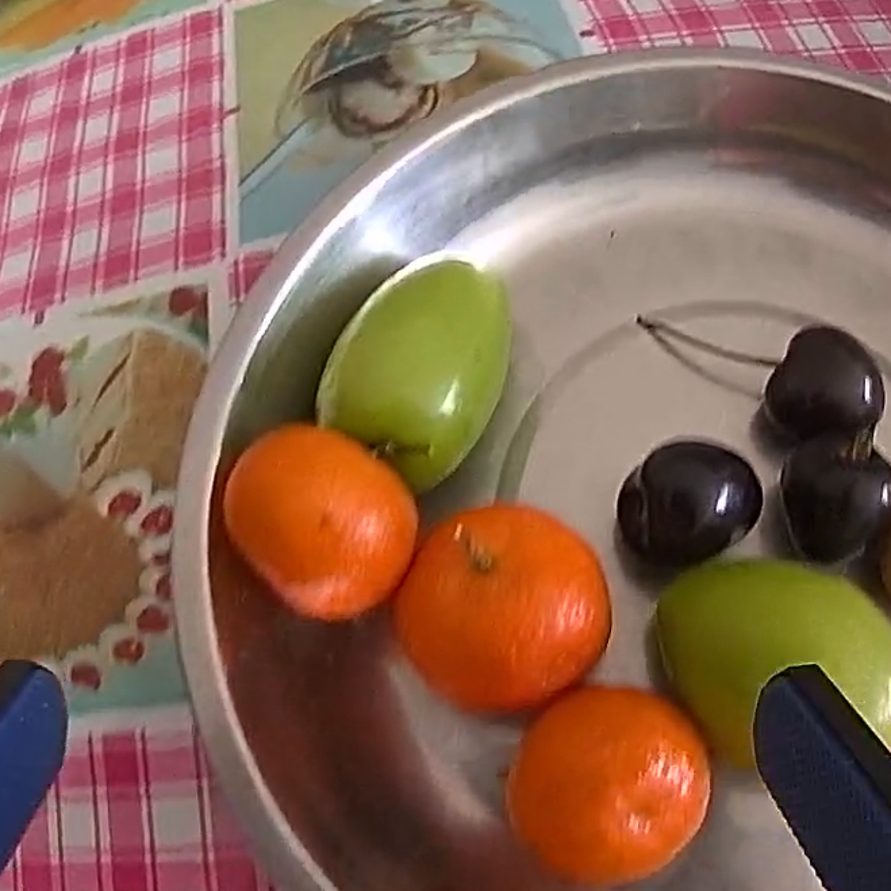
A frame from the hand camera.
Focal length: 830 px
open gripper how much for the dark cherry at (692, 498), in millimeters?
29 millimeters

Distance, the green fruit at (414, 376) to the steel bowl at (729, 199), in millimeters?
106 millimeters

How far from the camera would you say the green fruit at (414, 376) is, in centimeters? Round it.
17 centimeters

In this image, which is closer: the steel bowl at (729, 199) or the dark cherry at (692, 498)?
The dark cherry

